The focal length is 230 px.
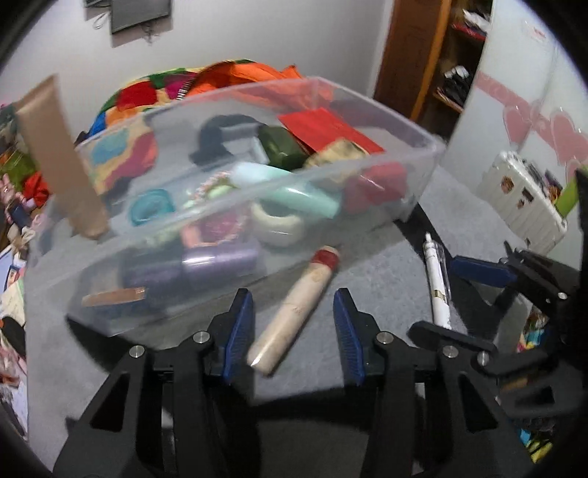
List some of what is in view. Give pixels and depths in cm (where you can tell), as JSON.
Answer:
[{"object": "bin", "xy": [422, 147]}, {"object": "cream tube", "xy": [294, 309], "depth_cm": 11.1}]

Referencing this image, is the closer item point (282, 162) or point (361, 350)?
point (361, 350)

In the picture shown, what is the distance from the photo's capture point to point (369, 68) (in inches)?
69.29

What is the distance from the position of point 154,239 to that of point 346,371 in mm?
109

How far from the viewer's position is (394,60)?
1.490 metres

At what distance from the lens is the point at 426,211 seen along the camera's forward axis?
18.6 cm

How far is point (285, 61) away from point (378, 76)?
1.034 metres

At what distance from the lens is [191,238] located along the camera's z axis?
0.081 meters

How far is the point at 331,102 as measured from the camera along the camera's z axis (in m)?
0.199

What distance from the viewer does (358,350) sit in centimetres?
7.3

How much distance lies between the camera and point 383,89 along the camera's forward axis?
1.811 meters

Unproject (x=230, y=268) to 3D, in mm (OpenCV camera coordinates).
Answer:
(-32, 16, 111)

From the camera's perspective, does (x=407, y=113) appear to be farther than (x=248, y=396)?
Yes

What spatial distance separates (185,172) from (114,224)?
3.56 inches

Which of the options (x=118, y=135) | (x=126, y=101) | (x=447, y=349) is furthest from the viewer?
(x=126, y=101)

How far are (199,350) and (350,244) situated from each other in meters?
0.121

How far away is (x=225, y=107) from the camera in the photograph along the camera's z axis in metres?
0.181

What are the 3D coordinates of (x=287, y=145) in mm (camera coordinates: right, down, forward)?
(-5, -67, 157)
